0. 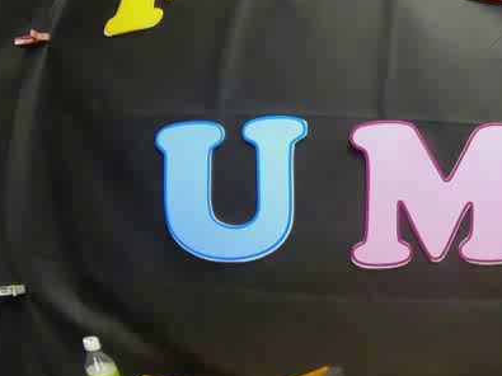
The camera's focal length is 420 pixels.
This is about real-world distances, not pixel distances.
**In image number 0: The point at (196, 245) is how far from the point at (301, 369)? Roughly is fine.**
14 inches

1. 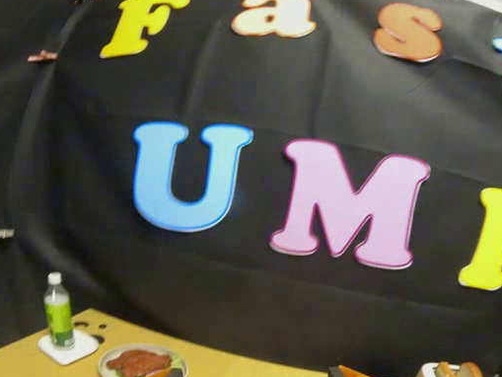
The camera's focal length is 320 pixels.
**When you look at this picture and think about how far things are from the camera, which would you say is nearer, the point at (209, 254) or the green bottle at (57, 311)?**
the green bottle at (57, 311)

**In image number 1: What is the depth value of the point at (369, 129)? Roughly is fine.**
30 inches

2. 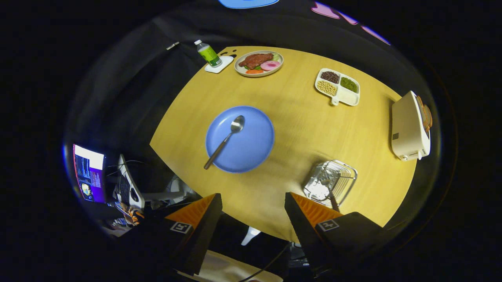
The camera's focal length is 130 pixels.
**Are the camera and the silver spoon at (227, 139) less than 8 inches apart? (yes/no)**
no

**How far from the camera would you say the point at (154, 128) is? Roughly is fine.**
30 inches

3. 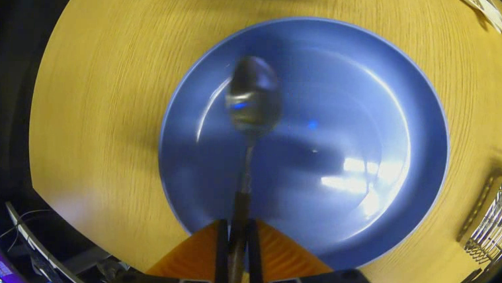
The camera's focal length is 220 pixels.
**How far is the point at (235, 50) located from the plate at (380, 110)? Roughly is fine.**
4 inches

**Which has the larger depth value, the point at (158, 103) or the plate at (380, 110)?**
the point at (158, 103)

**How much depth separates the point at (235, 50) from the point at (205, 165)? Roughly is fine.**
1 inch

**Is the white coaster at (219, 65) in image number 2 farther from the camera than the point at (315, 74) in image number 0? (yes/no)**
no

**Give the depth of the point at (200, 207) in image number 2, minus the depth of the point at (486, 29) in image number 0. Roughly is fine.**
-24 inches

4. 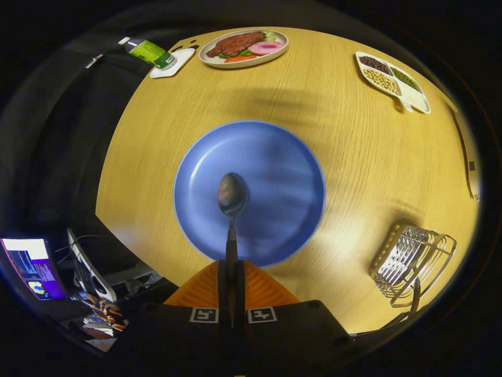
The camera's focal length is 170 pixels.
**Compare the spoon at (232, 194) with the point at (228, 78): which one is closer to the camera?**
the spoon at (232, 194)

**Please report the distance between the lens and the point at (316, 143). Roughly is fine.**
8 inches

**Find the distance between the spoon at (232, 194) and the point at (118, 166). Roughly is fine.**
14 inches

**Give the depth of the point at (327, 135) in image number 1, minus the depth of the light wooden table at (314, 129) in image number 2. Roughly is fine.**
18 inches

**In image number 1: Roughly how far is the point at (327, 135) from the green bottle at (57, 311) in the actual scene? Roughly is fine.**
31 inches

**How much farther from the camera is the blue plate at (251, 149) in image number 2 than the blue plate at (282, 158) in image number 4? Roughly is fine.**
5 inches

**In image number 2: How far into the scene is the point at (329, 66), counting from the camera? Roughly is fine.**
14 inches

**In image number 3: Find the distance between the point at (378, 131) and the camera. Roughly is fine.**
5 inches

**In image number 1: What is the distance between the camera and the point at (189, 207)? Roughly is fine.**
33 inches

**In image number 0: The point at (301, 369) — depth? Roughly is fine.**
32 inches

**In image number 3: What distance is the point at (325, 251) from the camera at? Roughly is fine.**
6 inches

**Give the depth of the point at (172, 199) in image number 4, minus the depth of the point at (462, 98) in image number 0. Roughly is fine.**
-17 inches

